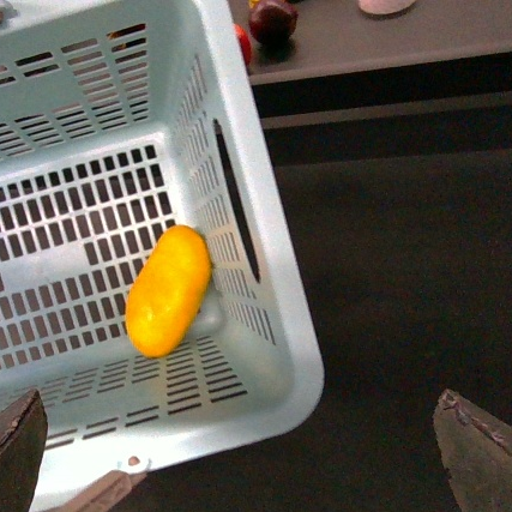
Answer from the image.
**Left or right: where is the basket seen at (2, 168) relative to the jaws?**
Left

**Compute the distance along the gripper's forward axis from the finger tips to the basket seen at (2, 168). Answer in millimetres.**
379 millimetres

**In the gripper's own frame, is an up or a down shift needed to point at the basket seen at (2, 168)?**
Down

